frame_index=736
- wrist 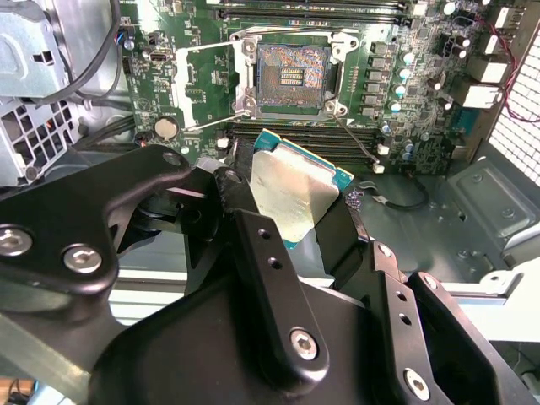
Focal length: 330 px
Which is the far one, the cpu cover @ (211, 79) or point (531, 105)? The cpu cover @ (211, 79)
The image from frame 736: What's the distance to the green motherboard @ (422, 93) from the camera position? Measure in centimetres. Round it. 29 cm
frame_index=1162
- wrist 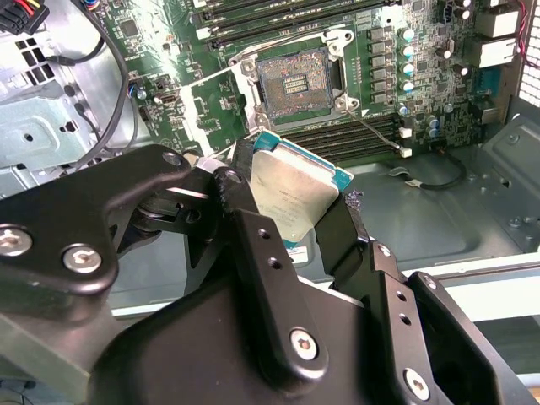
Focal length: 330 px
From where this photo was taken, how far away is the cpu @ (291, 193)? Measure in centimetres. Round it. 15 cm
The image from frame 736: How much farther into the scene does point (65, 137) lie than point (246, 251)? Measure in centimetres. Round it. 23 cm
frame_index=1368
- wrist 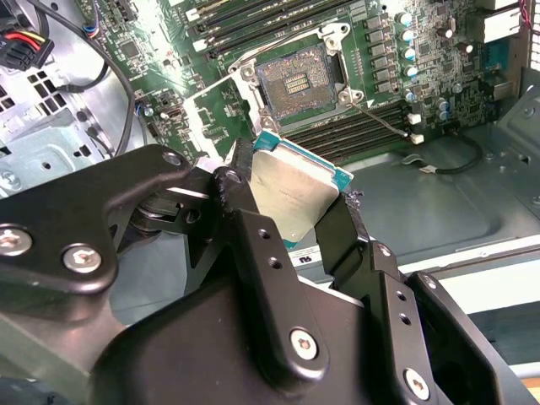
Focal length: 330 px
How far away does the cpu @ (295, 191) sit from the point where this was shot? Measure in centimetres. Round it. 14 cm
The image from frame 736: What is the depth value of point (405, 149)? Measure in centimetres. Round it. 31 cm
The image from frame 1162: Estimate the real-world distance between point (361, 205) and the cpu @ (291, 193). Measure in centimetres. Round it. 16 cm
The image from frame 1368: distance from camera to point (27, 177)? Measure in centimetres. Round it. 25 cm
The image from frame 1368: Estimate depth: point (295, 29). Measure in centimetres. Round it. 26 cm
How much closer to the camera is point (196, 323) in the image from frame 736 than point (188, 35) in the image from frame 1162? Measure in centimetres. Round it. 20 cm
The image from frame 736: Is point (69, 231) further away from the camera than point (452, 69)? No
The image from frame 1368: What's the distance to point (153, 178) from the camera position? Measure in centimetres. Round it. 9 cm
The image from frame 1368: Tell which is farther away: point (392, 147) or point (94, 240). Point (392, 147)
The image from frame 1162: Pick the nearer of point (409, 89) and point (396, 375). Point (396, 375)
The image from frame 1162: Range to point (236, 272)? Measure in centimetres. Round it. 8 cm
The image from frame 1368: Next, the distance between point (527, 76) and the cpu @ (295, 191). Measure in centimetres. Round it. 22 cm
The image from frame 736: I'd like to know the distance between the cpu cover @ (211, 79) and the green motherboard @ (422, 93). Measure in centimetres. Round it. 18 cm
